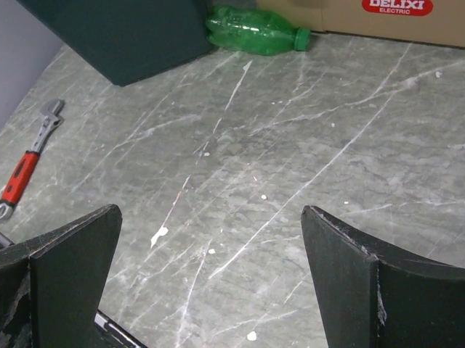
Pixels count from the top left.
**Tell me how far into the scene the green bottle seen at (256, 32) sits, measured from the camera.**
The depth is 0.473 m.

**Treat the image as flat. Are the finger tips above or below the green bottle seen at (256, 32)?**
The finger tips appear below the green bottle seen at (256, 32) in the image.

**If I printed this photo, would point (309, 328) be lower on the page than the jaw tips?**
Yes.

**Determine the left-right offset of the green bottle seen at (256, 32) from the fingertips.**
Roughly 0.055 m to the right.

